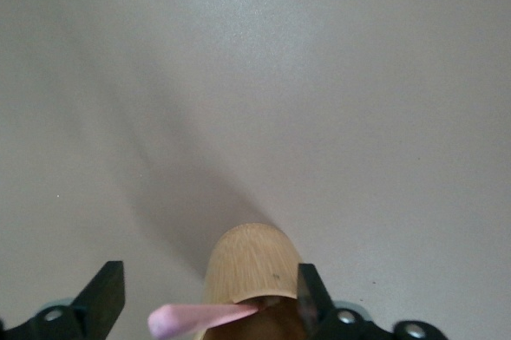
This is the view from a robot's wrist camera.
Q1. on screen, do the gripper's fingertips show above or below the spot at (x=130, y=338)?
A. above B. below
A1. A

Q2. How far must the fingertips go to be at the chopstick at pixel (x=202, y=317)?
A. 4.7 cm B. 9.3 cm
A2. A

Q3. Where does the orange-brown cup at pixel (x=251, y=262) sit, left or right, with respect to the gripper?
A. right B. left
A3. A

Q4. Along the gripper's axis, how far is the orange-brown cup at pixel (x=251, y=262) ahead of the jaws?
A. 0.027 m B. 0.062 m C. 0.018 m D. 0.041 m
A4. D

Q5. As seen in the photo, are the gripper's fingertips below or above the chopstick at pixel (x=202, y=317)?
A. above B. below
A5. A

